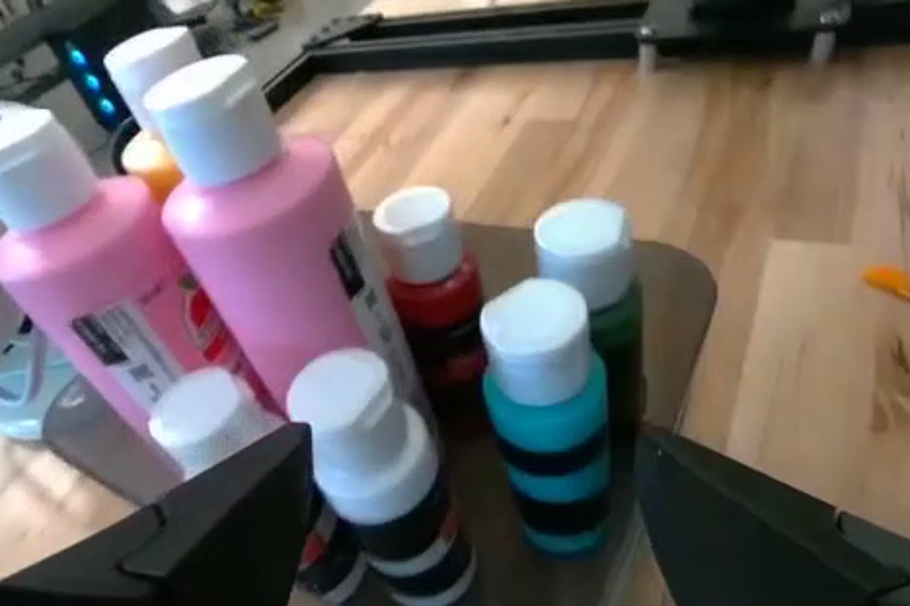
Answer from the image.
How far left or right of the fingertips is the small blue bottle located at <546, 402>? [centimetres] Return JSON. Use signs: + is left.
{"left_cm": -2.2}
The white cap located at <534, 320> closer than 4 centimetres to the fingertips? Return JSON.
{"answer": false}
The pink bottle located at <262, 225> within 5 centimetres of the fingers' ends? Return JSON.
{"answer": false}
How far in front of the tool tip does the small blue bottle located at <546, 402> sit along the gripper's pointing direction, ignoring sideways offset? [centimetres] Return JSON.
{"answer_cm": 5.2}
